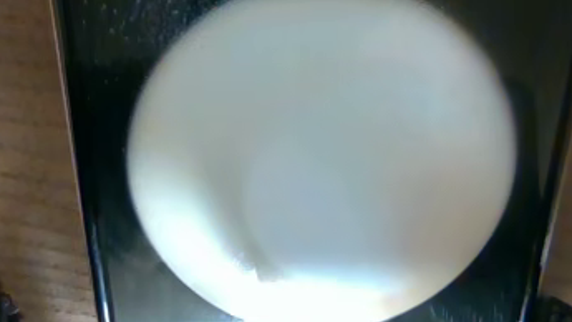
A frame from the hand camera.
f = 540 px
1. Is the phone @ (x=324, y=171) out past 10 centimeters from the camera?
No
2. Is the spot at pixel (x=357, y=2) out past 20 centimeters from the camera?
No
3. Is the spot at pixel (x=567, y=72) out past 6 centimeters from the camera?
Yes
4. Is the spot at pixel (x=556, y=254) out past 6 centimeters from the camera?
Yes
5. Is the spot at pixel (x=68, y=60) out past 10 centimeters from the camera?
No
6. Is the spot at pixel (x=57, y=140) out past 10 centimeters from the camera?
No
